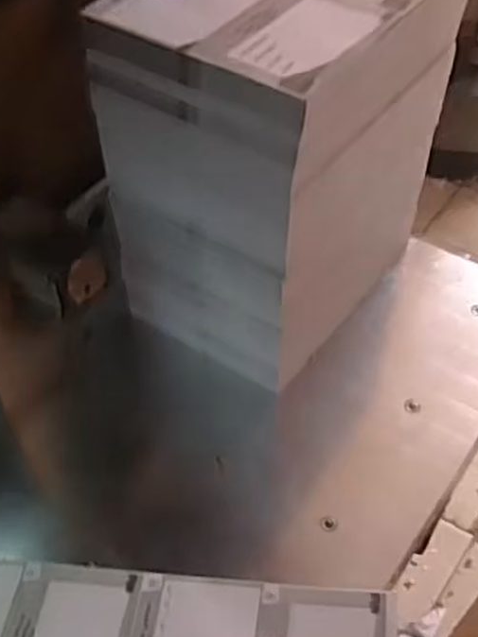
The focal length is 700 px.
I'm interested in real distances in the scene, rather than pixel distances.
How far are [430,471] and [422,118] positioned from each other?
0.37m

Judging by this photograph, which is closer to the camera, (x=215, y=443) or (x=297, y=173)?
(x=297, y=173)

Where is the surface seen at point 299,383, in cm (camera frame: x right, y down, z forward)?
(6.9, 7.7, 80.1)

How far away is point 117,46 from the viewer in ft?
2.06

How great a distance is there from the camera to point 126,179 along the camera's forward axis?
0.72 meters

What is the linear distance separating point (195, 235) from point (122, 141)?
10.4 centimetres

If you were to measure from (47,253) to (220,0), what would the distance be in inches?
10.11

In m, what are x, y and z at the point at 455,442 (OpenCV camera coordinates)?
(0.230, 0.133, 0.728)

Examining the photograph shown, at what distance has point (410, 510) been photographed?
67.5 cm

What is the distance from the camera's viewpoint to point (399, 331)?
33.25 inches

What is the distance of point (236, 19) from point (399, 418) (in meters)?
0.41

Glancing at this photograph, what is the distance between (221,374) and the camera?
2.673 ft

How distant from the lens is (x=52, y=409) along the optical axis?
2.654ft

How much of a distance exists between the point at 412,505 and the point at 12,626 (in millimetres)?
392

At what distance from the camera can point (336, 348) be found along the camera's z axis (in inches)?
32.78

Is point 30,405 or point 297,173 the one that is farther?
point 30,405

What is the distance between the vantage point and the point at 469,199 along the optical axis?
2.35 meters

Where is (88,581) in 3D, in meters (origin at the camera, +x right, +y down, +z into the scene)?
(-0.135, 0.236, 0.602)

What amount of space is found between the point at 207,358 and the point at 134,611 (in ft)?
1.06

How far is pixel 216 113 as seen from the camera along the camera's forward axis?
60.4cm
